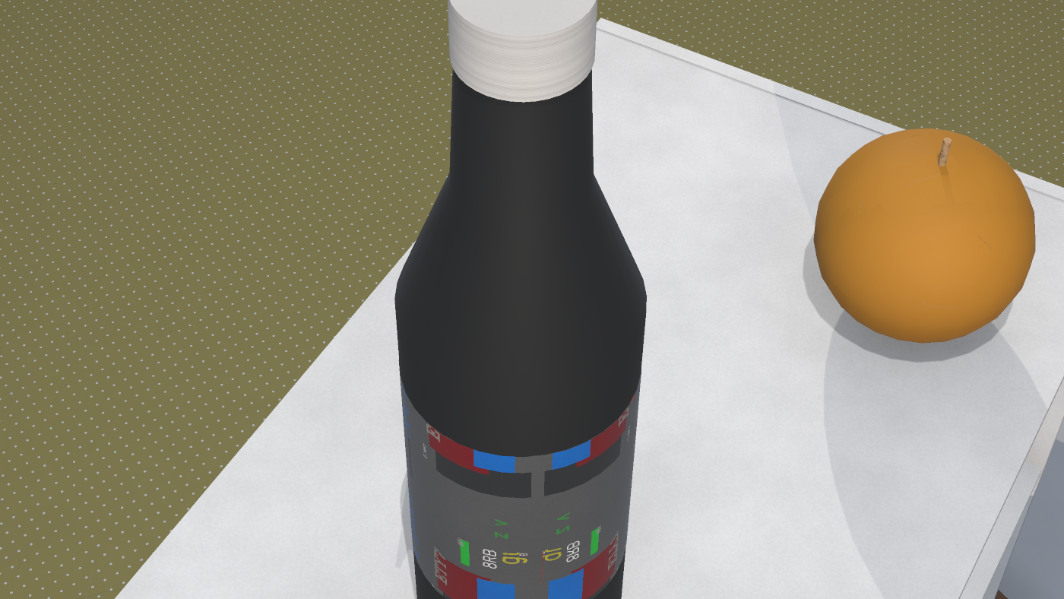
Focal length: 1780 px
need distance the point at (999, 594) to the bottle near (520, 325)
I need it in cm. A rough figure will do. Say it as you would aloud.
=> Fifty-five centimetres
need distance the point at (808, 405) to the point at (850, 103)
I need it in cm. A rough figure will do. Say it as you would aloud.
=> One hundred ninety-nine centimetres
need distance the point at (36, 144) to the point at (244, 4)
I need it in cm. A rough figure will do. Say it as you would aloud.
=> Thirty-nine centimetres
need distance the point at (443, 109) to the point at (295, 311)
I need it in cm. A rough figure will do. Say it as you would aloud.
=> Forty-one centimetres
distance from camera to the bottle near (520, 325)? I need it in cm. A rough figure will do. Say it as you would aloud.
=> Thirty-nine centimetres
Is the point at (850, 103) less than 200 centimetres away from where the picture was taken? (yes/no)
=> No
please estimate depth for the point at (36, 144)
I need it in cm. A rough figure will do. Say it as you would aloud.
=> Two hundred forty-four centimetres
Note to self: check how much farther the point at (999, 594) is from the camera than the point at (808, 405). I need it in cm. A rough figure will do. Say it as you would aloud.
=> Thirty centimetres
